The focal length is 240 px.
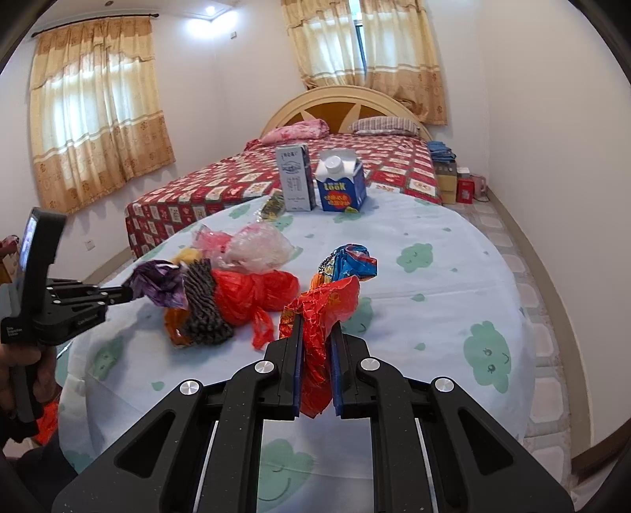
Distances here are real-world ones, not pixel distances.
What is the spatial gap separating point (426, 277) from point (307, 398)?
19.5 centimetres

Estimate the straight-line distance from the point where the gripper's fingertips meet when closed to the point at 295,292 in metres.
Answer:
0.11

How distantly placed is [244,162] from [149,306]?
130.5 cm

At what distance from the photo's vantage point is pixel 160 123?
1870 mm

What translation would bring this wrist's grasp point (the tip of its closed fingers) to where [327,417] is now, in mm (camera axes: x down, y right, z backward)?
(65, 9, -3)

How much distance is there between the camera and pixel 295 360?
8.1 cm

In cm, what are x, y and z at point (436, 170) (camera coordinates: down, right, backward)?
(-77.1, 108.6, -182.6)

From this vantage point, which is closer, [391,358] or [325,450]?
[325,450]

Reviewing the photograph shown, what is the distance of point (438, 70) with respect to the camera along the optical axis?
1.54 meters

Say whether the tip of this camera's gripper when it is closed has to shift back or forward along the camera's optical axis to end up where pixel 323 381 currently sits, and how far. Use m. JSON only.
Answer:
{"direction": "back", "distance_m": 0.034}

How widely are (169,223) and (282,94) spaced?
219.2 centimetres

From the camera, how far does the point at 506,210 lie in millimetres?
1469

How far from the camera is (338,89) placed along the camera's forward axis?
6.762 ft

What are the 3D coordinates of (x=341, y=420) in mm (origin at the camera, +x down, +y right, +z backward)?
(102, 18, -129)

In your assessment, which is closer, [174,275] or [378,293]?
[174,275]

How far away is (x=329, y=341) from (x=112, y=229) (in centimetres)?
248.3

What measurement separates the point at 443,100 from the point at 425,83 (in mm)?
237

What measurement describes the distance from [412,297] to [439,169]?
208.5 cm

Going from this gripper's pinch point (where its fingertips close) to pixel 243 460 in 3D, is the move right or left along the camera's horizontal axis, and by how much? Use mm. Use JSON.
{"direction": "left", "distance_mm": 16}

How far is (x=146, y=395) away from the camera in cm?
14.8

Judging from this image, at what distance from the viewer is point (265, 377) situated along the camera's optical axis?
70mm

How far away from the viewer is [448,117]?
5.942ft

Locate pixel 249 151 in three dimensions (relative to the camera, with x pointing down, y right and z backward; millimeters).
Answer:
(-983, -569, -2030)

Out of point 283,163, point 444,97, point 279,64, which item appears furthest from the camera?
point 279,64

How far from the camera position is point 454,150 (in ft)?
6.46

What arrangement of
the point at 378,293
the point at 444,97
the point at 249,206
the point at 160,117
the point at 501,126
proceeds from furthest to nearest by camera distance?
the point at 160,117 > the point at 444,97 > the point at 501,126 > the point at 249,206 > the point at 378,293

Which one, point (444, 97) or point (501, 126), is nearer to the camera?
point (501, 126)
